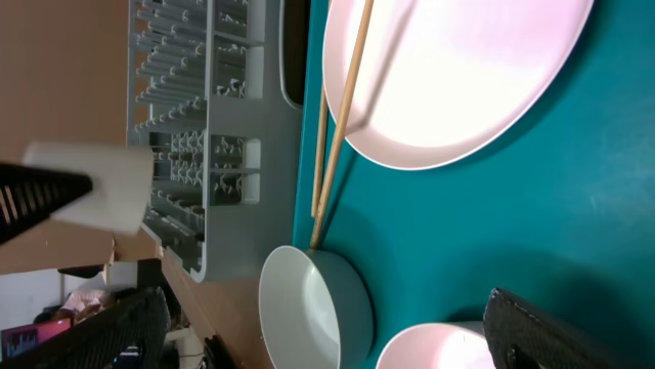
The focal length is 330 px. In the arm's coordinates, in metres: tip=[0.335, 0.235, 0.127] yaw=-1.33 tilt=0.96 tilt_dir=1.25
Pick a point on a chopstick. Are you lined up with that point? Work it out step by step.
Chopstick: at (353, 71)
Going straight down, the gripper lands at: (513, 251)
Gap right in the image: about -0.090 m
Gap up in the image: about 0.115 m
Image right, in the arm's axes = (cos(yaw), sin(yaw)) = (cos(-1.33), sin(-1.33)) = (0.238, -0.971)
Image up, in the arm's axes = (-sin(yaw), cos(yaw)) = (0.971, 0.238)
Move = gap right * image right + gap up * image up = -0.090 * (0.238, -0.971) + 0.115 * (0.971, 0.238) = (0.090, 0.115) m
Target = tip + move = (0.335, 0.235) + (0.090, 0.115) = (0.425, 0.350) m
Distance to move = sqrt(0.090^2 + 0.115^2) = 0.146 m
Lined up (within 0.02 m)? 0.146 >= 0.02, so no
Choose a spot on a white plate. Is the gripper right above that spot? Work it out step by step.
White plate: at (465, 56)
Going straight down, the gripper lands at: (513, 251)
Gap right in the image: about -0.025 m
Gap up in the image: about 0.113 m
Image right, in the arm's axes = (cos(yaw), sin(yaw)) = (cos(-1.33), sin(-1.33)) = (0.238, -0.971)
Image up, in the arm's axes = (-sin(yaw), cos(yaw)) = (0.971, 0.238)
Move = gap right * image right + gap up * image up = -0.025 * (0.238, -0.971) + 0.113 * (0.971, 0.238) = (0.104, 0.051) m
Target = tip + move = (0.335, 0.235) + (0.104, 0.051) = (0.439, 0.286) m
Distance to move = sqrt(0.104^2 + 0.051^2) = 0.116 m
Lined up (within 0.02 m)? 0.116 >= 0.02, so no
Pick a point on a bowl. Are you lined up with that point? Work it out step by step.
Bowl: at (314, 303)
Going straight down, the gripper lands at: (513, 251)
Gap right in the image: about -0.181 m
Gap up in the image: about -0.076 m
Image right, in the arm's axes = (cos(yaw), sin(yaw)) = (cos(-1.33), sin(-1.33)) = (0.238, -0.971)
Image up, in the arm's axes = (-sin(yaw), cos(yaw)) = (0.971, 0.238)
Move = gap right * image right + gap up * image up = -0.181 * (0.238, -0.971) + (-0.076) * (0.971, 0.238) = (-0.117, 0.158) m
Target = tip + move = (0.335, 0.235) + (-0.117, 0.158) = (0.218, 0.393) m
Distance to move = sqrt((-0.117)^2 + 0.158^2) = 0.197 m
Lined up (within 0.02 m)? 0.197 >= 0.02, so no
